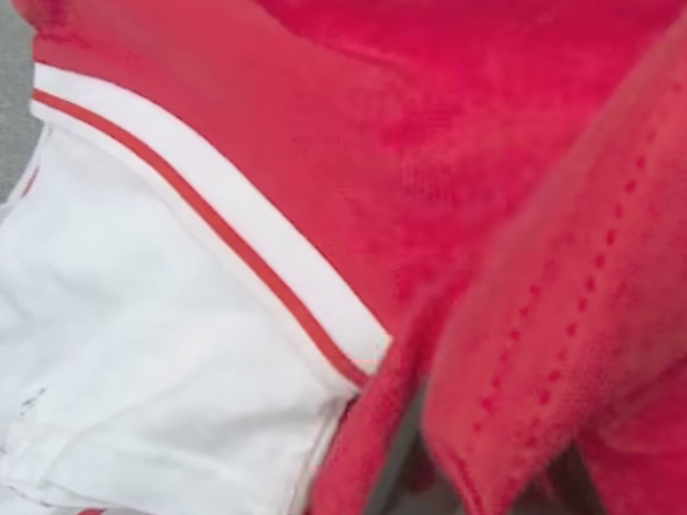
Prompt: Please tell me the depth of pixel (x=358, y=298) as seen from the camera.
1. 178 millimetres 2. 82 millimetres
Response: 1

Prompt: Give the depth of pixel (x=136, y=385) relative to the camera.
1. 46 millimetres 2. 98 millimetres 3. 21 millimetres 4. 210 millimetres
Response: 4

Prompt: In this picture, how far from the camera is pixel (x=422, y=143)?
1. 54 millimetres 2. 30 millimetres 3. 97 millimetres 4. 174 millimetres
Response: 4

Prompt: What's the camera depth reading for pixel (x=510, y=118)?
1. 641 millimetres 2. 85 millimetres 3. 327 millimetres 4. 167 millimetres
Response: 4

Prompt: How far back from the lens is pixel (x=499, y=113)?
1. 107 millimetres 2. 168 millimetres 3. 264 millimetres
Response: 2

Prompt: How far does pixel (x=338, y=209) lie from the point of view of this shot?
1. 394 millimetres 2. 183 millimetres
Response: 2

